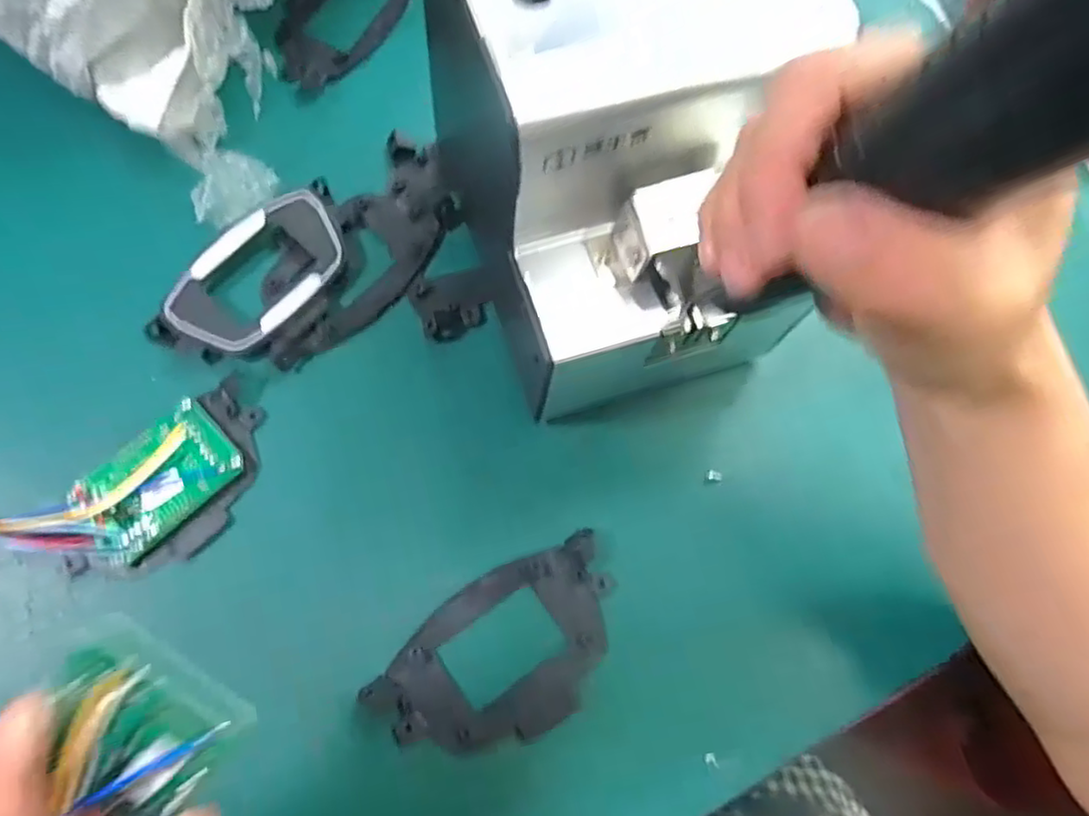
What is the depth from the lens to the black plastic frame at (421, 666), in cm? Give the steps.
Opposite edges: (362, 705), (596, 534)
Physical size parallel to the image plane ≈ 13.2 cm
Apparent size = √((596 - 362)² + (705 - 534)²) = 290 px
Focal length ≈ 660 px
Distance = focal length × physical size / apparent size = 660 × 13.2 / 290 = 30.0 cm
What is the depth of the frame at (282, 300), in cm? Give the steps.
Opposite edges: (161, 343), (324, 197)
Physical size parallel to the image plane ≈ 11.6 cm
Apparent size = √((324 - 161)² + (343 - 197)²) = 219 px
Distance = focal length × physical size / apparent size = 660 × 11.6 / 219 = 35.0 cm
